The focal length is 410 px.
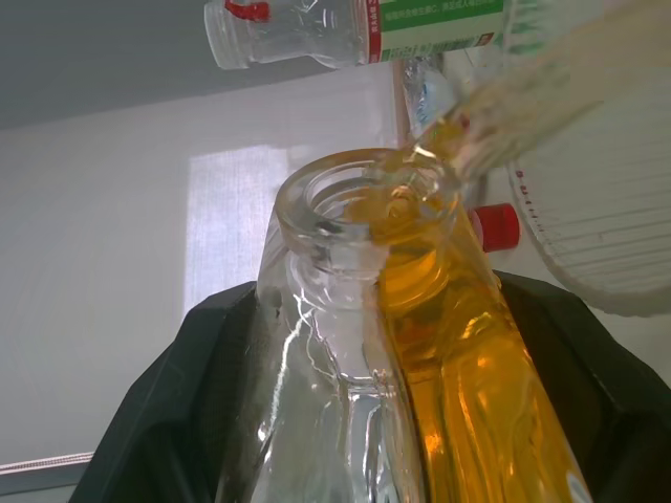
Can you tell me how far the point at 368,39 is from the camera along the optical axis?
24.3cm

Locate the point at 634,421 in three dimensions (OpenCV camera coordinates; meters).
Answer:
(0.043, 0.024, 0.058)

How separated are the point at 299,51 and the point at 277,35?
0.056ft

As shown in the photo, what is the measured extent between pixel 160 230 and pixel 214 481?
0.76 m

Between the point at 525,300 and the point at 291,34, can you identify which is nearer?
the point at 525,300

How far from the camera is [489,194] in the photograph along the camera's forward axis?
355 millimetres

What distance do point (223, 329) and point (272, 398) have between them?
0.01m

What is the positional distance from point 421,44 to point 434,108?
121mm

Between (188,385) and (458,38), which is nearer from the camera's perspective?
(188,385)

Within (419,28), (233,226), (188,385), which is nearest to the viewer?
(188,385)

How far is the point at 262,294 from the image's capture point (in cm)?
8.8

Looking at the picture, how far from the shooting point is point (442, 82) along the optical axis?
0.39 meters

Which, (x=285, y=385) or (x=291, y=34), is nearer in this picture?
(x=285, y=385)

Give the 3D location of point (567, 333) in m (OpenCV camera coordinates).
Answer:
(0.038, 0.014, 0.068)

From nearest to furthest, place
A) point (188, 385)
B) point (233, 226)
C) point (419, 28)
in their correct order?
point (188, 385) < point (419, 28) < point (233, 226)

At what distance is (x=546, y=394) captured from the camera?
70 millimetres

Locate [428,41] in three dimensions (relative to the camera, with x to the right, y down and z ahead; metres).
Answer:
(0.056, -0.127, 0.248)

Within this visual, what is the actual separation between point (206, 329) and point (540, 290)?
0.06 metres

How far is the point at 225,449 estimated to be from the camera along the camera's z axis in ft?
0.22

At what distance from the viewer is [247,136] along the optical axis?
82.4 cm

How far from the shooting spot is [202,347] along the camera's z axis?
6.8 cm

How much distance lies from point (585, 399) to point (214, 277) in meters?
0.73

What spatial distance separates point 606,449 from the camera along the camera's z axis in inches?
2.41
